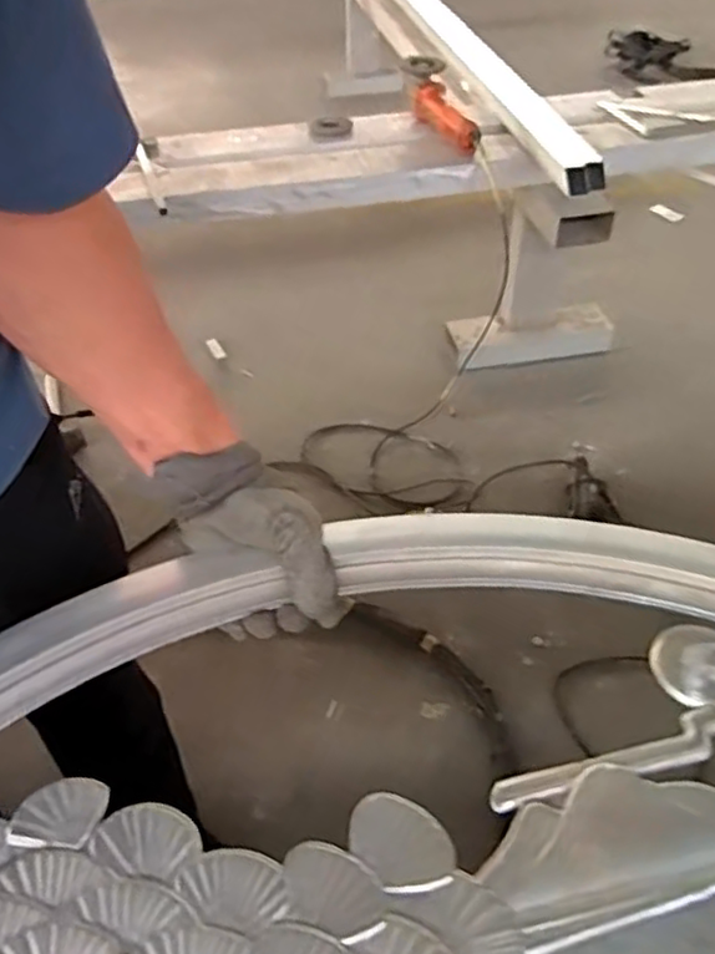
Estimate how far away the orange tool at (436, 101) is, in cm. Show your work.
Edges: (413, 56), (466, 154)
Actual size across the line of sight ≈ 23.0 cm
Size in pixels = √((466 − 413)² + (154 − 56)²) = 111 px
Focal length ≈ 760 px
Distance = focal length × actual size ÷ size in pixels = 760 × 23.0 ÷ 111 = 157.5 cm
